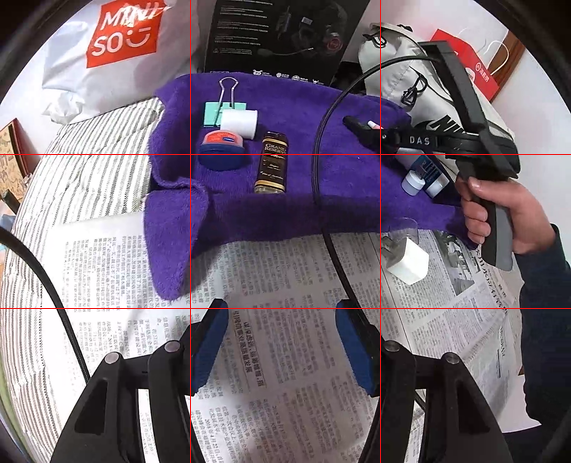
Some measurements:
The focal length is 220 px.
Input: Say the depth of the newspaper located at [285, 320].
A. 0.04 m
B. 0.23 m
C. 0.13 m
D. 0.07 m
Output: C
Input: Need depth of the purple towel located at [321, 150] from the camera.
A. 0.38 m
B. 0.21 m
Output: B
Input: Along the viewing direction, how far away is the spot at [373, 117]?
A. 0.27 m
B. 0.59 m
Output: A
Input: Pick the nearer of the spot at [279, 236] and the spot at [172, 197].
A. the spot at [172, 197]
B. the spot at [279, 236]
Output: A
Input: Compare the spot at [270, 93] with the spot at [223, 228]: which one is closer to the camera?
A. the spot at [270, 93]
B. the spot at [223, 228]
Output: B
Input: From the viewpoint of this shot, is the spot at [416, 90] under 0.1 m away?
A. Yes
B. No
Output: B
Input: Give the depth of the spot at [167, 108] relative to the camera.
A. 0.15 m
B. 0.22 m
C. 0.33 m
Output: A
